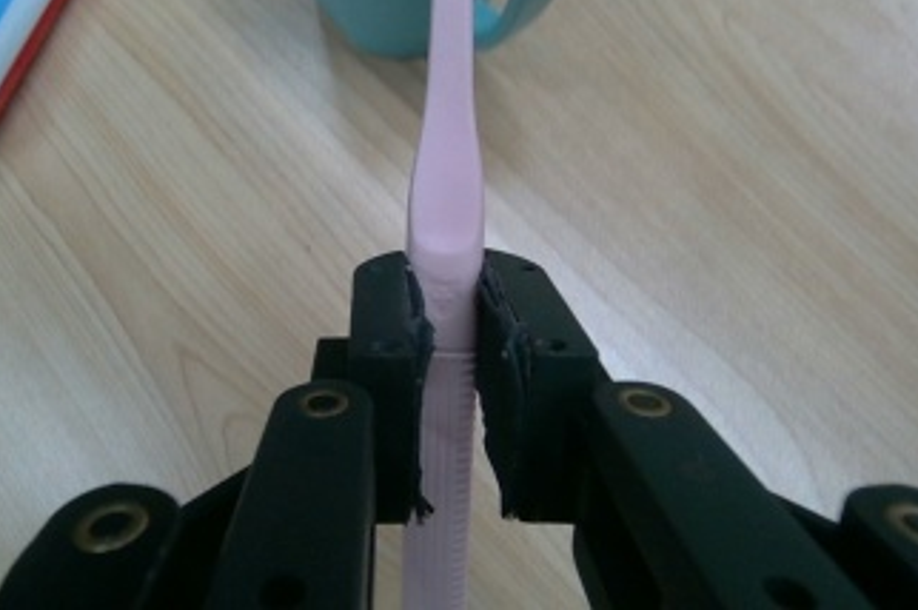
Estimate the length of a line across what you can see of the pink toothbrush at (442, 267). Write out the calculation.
Physical size: about 1.1 cm
Edge pixels: (408, 267), (480, 268)
Size in pixels = sqrt((480 - 408)^2 + (268 - 267)^2) = 72 px
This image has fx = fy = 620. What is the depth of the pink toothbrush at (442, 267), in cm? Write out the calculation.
Depth = focal length * physical size / size in pixels = 620 * 1.1 / 72 = 9.5 cm
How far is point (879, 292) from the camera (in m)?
0.201
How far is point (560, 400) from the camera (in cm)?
7.7
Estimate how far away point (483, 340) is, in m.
0.095
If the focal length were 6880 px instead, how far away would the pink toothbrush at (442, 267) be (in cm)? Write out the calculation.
Depth = focal length * physical size / size in pixels = 6880 * 1.1 / 72 = 105.1 cm
